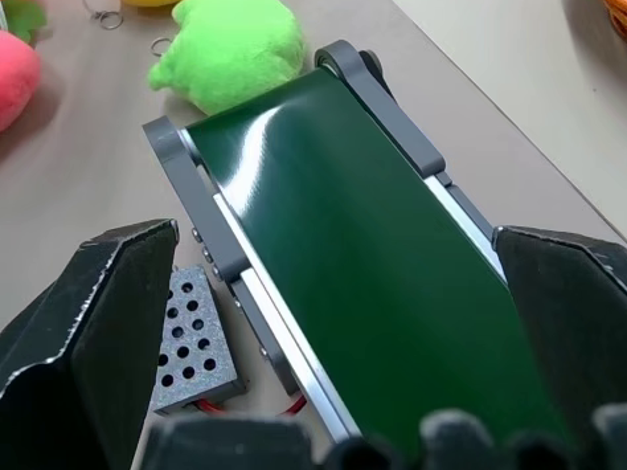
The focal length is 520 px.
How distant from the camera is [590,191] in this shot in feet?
0.979

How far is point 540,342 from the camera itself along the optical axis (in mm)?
89

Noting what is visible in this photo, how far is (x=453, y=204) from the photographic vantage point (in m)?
0.230

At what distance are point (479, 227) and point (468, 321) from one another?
1.90 inches

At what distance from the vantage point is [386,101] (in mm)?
254

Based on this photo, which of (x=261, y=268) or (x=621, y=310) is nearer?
(x=621, y=310)

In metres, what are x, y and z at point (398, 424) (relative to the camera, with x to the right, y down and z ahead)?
(0.029, 0.064, 0.181)

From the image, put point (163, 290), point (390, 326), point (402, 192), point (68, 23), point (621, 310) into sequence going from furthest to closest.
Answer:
point (68, 23)
point (402, 192)
point (390, 326)
point (163, 290)
point (621, 310)

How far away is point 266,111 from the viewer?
252mm

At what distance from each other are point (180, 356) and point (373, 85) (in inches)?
6.22

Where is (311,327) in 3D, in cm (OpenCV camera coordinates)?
(-0.1, 3.5, 20.0)

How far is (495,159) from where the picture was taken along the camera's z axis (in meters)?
0.308

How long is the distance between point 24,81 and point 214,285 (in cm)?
17.3

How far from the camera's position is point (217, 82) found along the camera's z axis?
0.938 feet

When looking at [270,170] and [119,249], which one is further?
[270,170]

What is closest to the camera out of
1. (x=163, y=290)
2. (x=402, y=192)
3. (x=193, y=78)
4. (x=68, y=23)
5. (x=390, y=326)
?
(x=163, y=290)

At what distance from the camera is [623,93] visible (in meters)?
0.331

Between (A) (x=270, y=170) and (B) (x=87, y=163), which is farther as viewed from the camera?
(B) (x=87, y=163)

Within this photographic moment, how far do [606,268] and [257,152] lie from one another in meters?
0.187

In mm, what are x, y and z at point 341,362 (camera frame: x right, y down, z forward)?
(10, 46, 192)

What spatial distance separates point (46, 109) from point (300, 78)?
17.7 cm

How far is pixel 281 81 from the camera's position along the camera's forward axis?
0.983ft

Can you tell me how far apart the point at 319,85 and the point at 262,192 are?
68 millimetres
